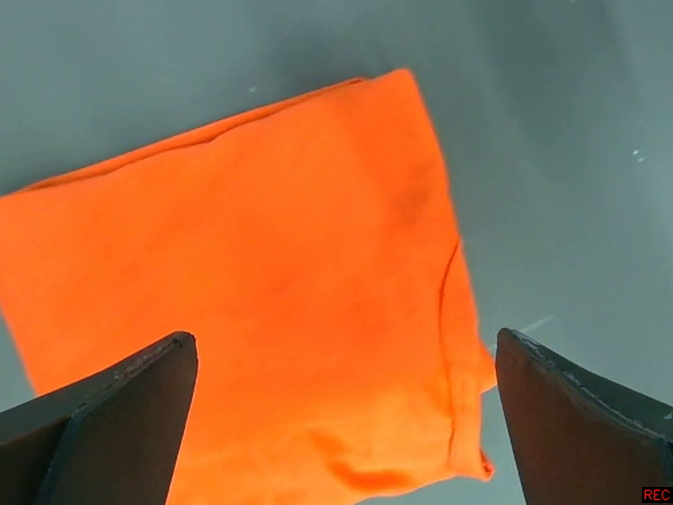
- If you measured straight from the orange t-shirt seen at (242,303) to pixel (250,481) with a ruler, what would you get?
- 0.08 m
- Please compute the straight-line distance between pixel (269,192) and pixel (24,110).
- 0.11 m
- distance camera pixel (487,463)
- 0.26 m
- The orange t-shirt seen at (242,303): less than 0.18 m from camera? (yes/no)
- no
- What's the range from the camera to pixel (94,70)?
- 0.23 m
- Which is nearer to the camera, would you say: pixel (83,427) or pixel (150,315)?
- pixel (83,427)
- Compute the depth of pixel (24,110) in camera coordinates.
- 0.23 m
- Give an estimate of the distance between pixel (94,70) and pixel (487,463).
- 0.27 m
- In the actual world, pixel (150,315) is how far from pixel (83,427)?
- 0.14 m
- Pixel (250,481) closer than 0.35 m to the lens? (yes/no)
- yes
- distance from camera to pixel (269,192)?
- 0.23 m
